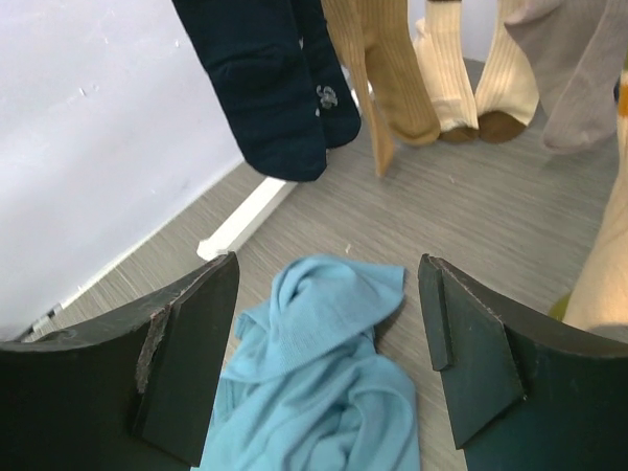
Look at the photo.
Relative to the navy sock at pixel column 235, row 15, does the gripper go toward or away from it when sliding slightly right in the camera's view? away from
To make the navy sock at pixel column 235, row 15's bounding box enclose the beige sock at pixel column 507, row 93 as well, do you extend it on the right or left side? right
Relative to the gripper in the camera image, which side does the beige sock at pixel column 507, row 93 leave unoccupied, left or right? left
